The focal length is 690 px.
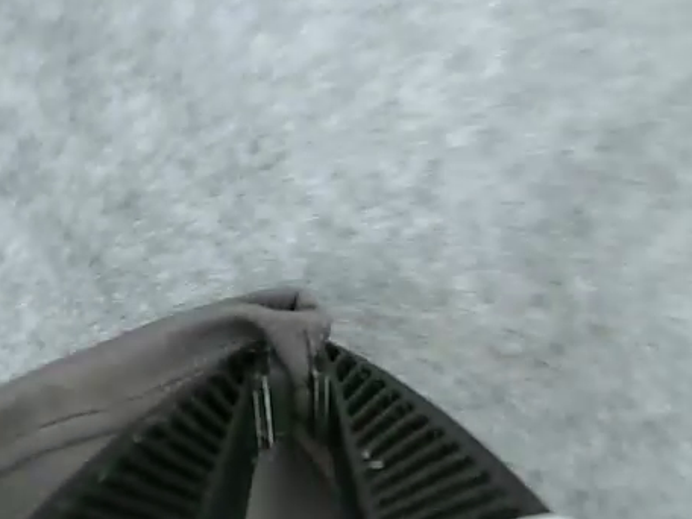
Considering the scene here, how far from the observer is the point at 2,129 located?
152 millimetres

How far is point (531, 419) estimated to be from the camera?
205 mm

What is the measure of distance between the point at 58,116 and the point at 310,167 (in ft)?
0.195

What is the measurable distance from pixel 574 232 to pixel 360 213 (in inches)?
2.30

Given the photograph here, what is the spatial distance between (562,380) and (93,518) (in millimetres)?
152

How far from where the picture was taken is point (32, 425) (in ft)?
0.509

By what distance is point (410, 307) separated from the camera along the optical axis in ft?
0.622

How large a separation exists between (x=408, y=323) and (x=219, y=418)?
9.4 cm

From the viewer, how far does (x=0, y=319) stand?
0.167 m

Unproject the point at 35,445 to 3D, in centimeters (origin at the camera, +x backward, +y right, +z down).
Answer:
(-15.6, -6.8, 4.1)

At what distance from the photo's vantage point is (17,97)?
0.494 feet

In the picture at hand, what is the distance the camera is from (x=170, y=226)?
6.72 inches

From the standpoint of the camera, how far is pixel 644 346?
0.202 meters

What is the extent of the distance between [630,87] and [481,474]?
12.4cm

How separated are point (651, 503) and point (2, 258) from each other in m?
0.199

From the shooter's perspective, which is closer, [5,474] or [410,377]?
[5,474]

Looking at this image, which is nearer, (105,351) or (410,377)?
(105,351)

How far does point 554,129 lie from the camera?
0.175 metres

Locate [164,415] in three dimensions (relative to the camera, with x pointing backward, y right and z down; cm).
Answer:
(-9.9, -2.6, 2.2)

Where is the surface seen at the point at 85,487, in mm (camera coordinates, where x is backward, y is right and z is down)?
(-85, -31, 27)
